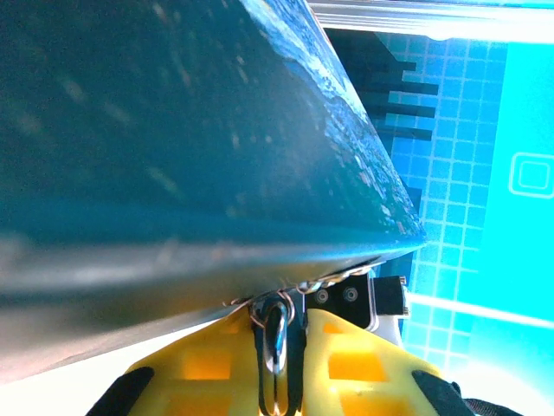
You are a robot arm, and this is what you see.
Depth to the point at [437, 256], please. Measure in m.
0.588m

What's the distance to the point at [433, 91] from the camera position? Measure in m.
0.613m

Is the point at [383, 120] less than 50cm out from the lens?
nope

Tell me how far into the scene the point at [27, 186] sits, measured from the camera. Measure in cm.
3.3cm

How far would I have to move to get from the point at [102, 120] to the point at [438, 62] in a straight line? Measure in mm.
706mm

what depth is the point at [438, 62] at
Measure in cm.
61.6cm

